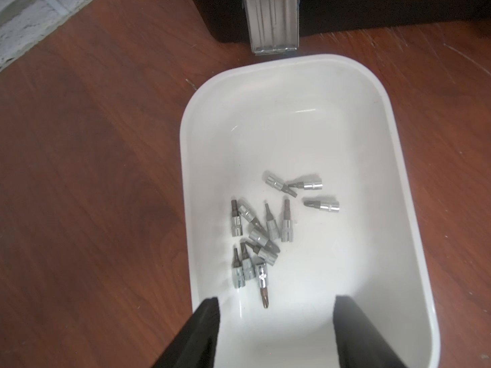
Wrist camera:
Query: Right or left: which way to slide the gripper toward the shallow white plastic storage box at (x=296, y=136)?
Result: right
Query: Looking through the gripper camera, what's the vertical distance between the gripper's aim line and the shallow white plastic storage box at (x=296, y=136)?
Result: 1.4 cm up
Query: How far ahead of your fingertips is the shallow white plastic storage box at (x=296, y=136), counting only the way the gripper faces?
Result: 16.9 cm
